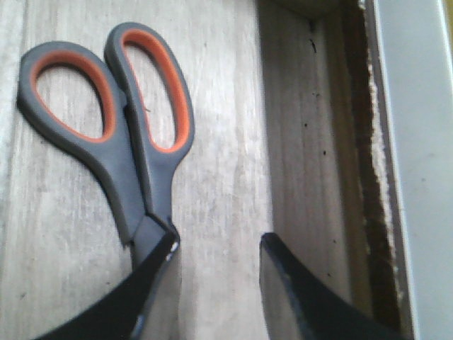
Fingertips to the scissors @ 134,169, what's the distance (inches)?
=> About 3.0in from the scissors @ 134,169.
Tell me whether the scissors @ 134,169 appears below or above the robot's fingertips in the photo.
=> In the photo, the scissors @ 134,169 is above the robot's fingertips.
